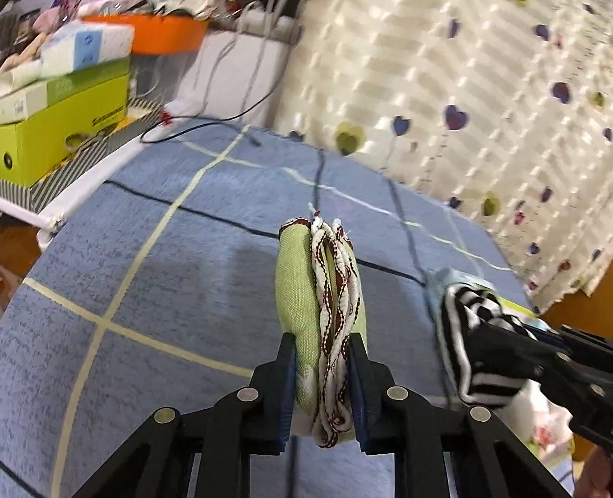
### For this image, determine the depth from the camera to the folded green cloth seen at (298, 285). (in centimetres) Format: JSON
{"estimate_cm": 12.3}

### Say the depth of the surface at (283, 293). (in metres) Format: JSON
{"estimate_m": 0.124}

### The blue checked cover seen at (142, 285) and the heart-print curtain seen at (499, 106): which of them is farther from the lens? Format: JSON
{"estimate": "heart-print curtain"}

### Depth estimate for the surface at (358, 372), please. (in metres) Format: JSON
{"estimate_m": 0.086}

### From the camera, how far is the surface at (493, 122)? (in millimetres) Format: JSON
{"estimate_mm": 499}

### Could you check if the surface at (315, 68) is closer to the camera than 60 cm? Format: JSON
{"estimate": true}

